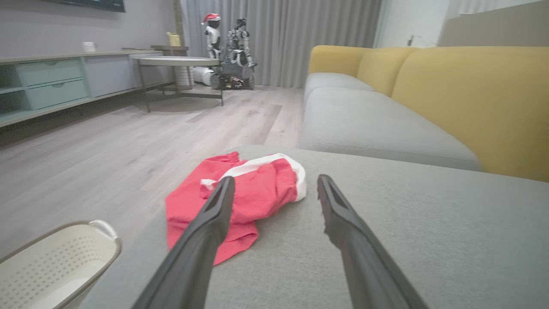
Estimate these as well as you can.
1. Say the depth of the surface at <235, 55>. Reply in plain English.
Roughly 3220 mm.
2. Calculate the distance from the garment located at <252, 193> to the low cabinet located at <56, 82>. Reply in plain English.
It comes to 2011 mm.
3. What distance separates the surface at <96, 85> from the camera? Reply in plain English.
Roughly 1719 mm.
